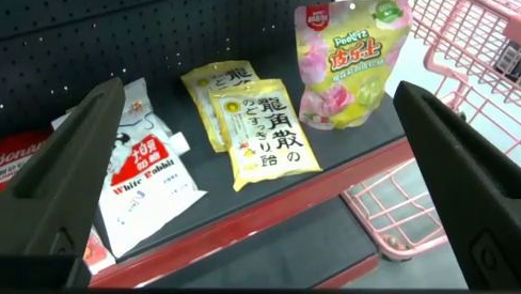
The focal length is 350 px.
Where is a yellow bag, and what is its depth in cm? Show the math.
Position in the image: (265, 139)
Edge pixels: (226, 141), (298, 122)
Size in the image = sqrt((298 - 226)^2 + (141 - 122)^2) = 74 px
Physical size: about 12.1 cm
Depth = focal length * physical size / size in the image = 350 * 12.1 / 74 = 57.2 cm
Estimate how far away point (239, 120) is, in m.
0.55
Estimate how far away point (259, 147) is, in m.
0.52
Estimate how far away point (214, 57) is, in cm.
66.2
